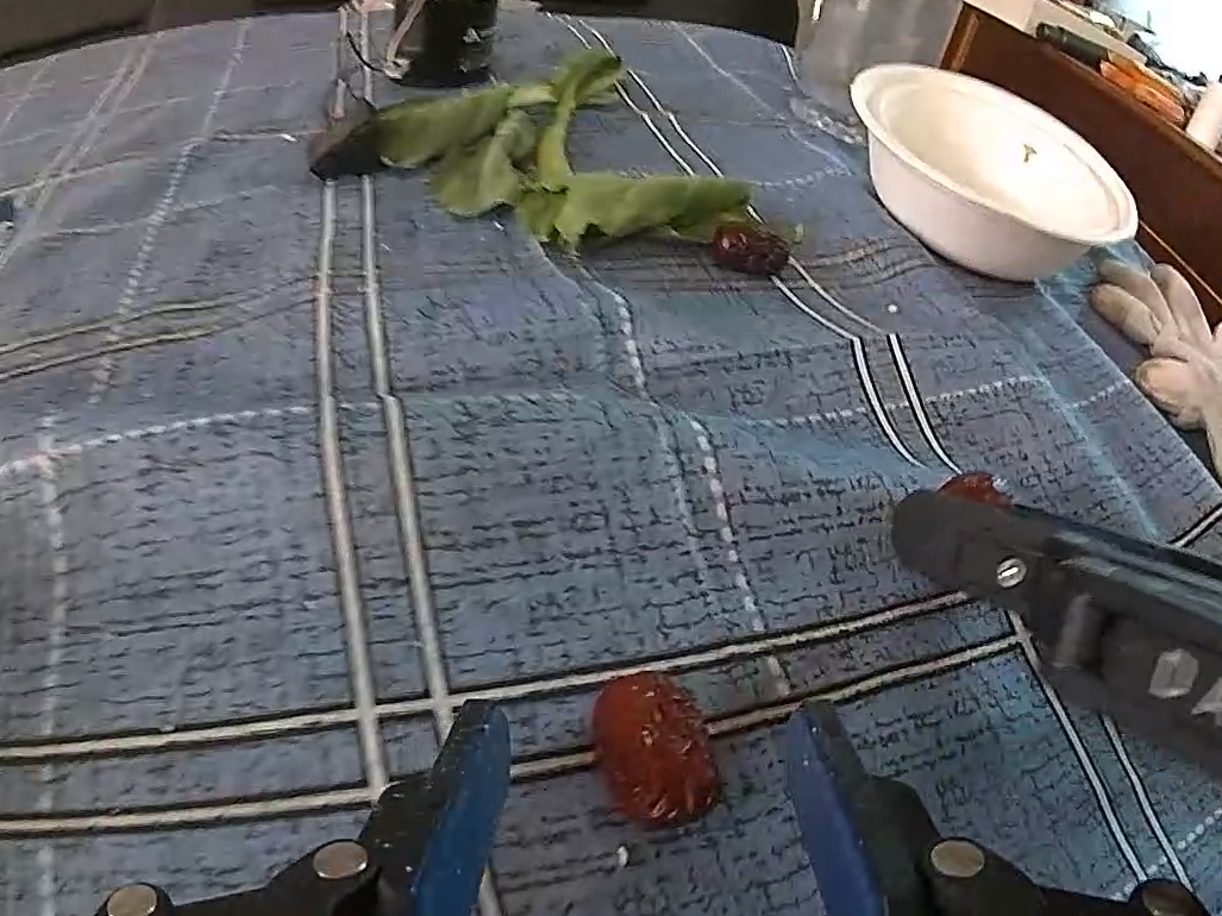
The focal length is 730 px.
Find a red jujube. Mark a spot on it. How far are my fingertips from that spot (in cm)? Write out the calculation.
Where the fingertips would meet: pixel (647, 717), depth ≈ 13.1 cm
Red jujube: pixel (656, 764), depth ≈ 12.2 cm
Ahead = object depth − fingertip depth = 12.2 − 13.1 = -0.9 cm
Right of the fingertips ≈ 0.1 cm
Down from the fingertips ≈ 0.6 cm
Distance = √(ahead² + right² + down²) = √((-0.9)² + 0.1² + 0.6²) = 1.1 cm
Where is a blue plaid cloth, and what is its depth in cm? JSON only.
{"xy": [177, 500], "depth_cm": 13.5}
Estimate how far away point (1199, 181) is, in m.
0.514
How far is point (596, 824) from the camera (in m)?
0.126
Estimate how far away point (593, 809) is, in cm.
12.8
